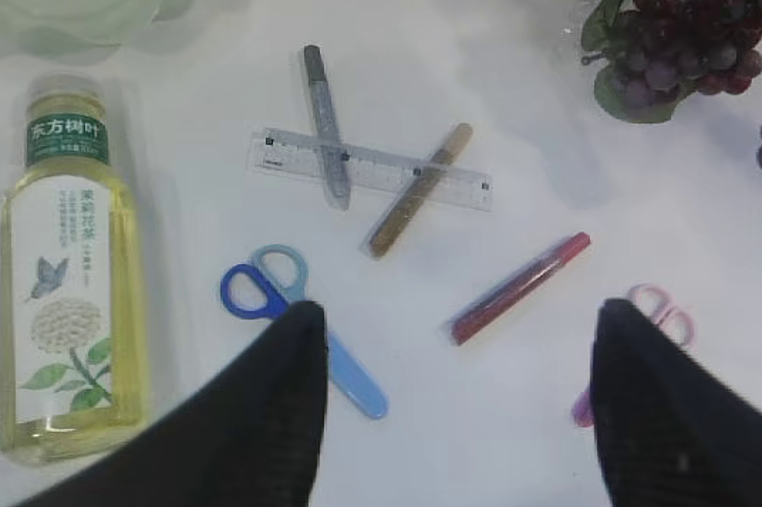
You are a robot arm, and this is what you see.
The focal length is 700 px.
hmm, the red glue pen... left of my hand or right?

Right.

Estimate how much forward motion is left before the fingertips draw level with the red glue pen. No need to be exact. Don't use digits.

Thirty centimetres.

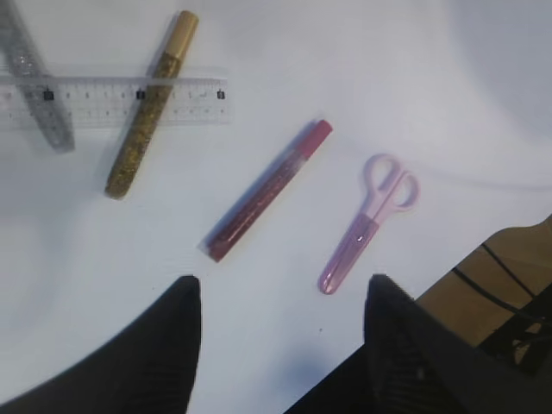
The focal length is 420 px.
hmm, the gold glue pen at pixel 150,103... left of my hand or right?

Left.

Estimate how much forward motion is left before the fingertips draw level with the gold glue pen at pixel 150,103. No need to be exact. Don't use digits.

Seventeen centimetres.

